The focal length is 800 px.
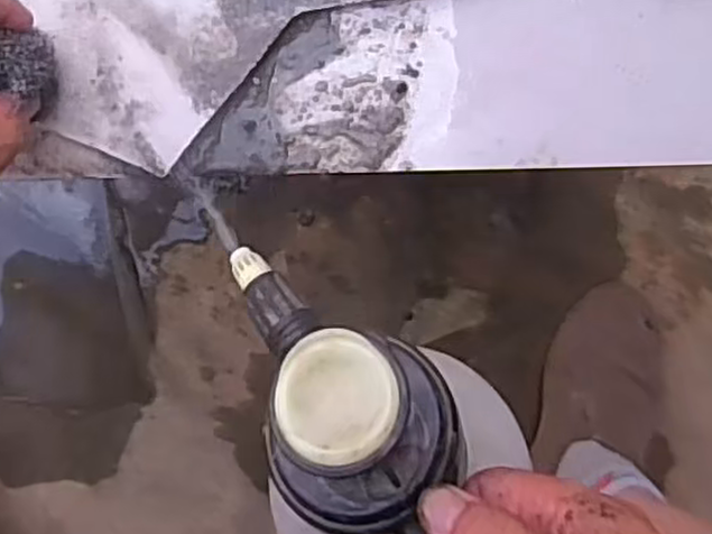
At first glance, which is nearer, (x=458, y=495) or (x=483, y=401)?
(x=458, y=495)

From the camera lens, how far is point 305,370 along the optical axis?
25.0cm

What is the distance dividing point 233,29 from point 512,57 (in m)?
0.14

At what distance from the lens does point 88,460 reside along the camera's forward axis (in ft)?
2.34

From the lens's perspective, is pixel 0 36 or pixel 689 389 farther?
pixel 689 389

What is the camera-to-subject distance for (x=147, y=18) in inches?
14.97

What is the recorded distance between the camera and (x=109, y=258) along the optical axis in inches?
27.54

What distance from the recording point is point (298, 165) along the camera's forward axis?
403 mm

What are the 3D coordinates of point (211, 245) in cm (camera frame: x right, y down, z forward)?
(-12.8, -2.2, 70.4)

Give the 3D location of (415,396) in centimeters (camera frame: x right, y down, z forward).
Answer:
(2.1, 4.4, 30.3)

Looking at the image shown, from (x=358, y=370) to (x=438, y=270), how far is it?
1.583 feet

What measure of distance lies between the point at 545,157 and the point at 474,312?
0.33m

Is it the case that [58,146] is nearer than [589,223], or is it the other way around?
[58,146]

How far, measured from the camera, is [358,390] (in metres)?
0.25

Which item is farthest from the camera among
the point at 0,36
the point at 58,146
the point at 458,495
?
the point at 58,146

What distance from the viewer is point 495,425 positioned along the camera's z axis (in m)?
0.40

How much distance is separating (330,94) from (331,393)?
197 mm

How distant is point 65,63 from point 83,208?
33.2 centimetres

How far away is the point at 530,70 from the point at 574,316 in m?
0.36

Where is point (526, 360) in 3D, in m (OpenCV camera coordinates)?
(0.150, 0.077, 0.743)

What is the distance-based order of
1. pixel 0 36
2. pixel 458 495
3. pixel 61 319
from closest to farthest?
pixel 458 495, pixel 0 36, pixel 61 319

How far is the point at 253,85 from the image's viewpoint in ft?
1.29

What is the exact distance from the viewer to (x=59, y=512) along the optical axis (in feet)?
2.35
